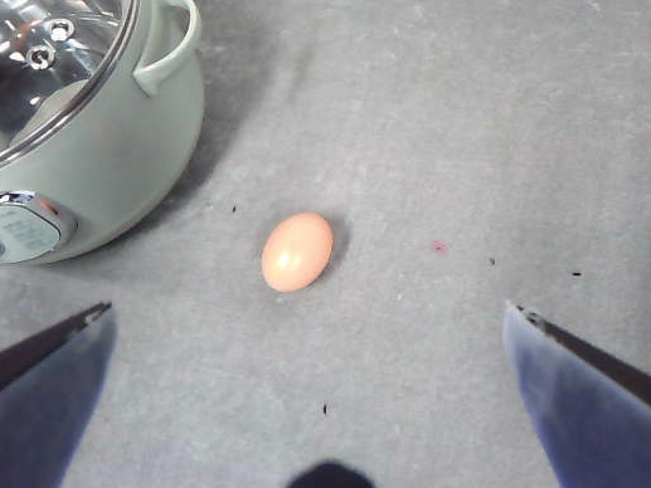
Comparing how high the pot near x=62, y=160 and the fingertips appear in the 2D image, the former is higher.
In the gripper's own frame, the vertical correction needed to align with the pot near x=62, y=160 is 0.025 m down.
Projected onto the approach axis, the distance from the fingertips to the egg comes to 0.236 m.
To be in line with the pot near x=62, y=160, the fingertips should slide 0.158 m to the left.
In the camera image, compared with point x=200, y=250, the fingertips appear lower.
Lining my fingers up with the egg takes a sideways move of 0.018 m to the left.
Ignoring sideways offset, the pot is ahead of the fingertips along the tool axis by 0.227 m.
